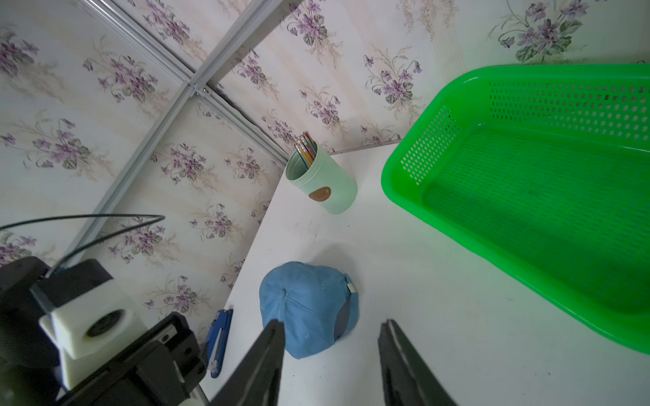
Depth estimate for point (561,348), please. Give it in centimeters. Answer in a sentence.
In camera coordinates, point (561,348) has a depth of 26.2 centimeters.
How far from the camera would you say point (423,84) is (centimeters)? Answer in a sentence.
The camera is separated from point (423,84) by 46.3 centimeters.
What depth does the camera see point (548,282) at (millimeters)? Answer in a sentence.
Measured from the camera, point (548,282) is 226 millimeters away.
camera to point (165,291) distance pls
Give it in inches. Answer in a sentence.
The distance between the lens and point (165,291) is 26.3 inches.
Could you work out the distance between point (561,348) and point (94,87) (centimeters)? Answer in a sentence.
From point (561,348) to point (94,87) it is 97.9 centimeters.
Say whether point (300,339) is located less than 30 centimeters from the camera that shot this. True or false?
False
